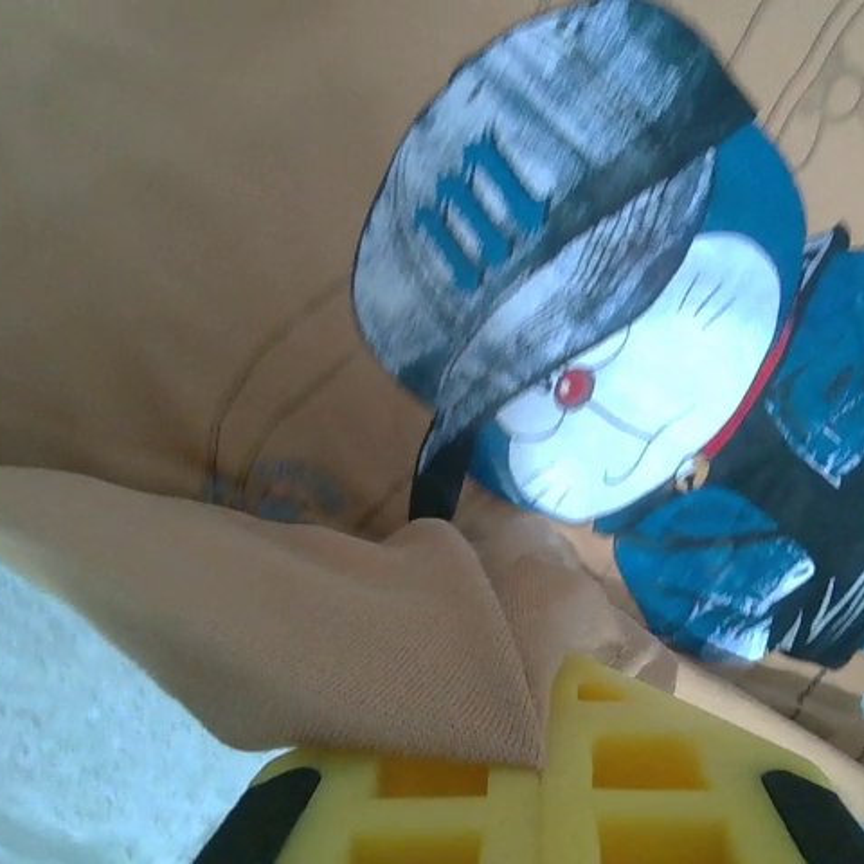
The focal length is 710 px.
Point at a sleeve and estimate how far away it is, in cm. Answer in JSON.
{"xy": [710, 567], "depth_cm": 28.8}
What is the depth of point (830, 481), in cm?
29.6
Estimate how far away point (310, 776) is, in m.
0.062
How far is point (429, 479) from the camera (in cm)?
22.2
